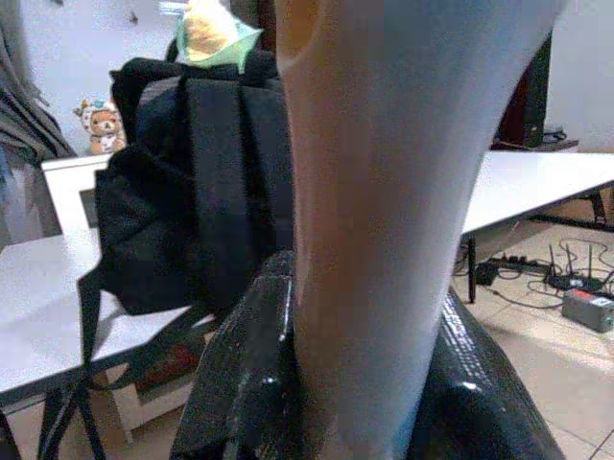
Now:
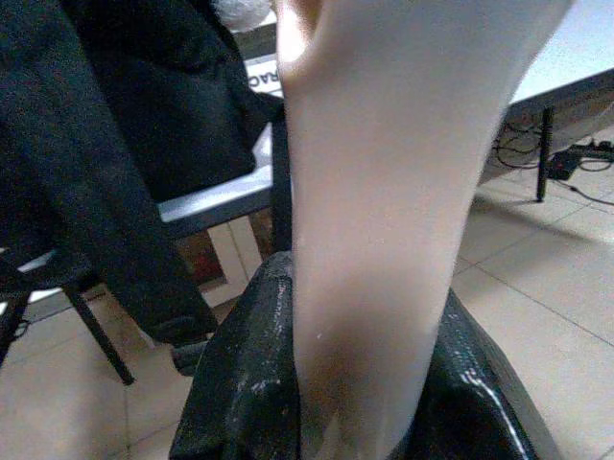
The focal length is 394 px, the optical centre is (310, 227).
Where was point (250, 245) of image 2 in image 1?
hidden
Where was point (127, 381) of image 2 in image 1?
out of view
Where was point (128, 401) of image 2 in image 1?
out of view
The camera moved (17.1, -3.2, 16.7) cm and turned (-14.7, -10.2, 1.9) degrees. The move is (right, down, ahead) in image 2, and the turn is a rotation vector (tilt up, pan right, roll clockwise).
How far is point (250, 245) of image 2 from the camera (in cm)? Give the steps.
In image 1: hidden, so can't triangulate
Estimated depth ≈ 111.2 cm
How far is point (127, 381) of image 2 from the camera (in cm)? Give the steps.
In image 1: out of view, so can't triangulate
Estimated depth ≈ 99.5 cm
